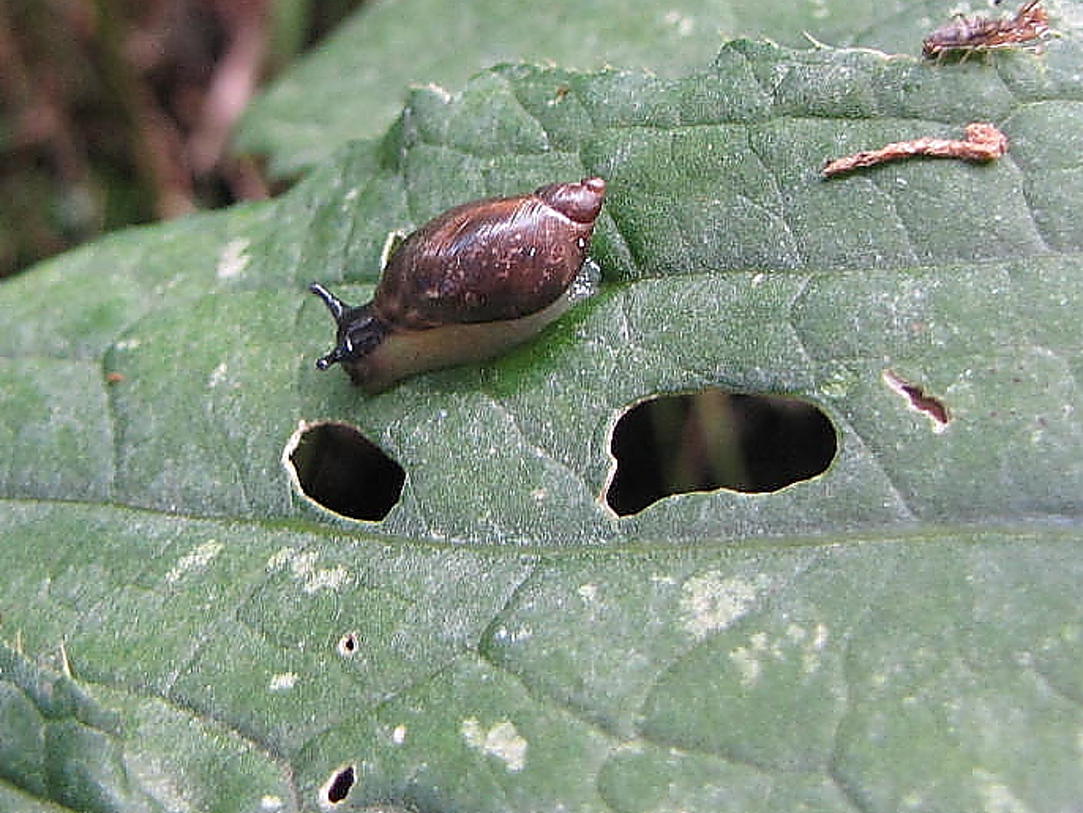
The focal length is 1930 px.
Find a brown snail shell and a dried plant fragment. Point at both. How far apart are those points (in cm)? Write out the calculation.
Brown snail shell: at (471, 284), depth ≈ 10.5 cm
Dried plant fragment: at (927, 149), depth ≈ 10.0 cm
Gap across the image ≈ 2.4 cm
Depth gap = 10.5 - 10.0 = 0.5 cm
Distance = √(gap across the image² + depth gap²) = √(2.4² + 0.5²) = 2.5 cm
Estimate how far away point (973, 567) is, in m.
0.090
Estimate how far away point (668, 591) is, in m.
0.095
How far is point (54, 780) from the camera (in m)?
0.098
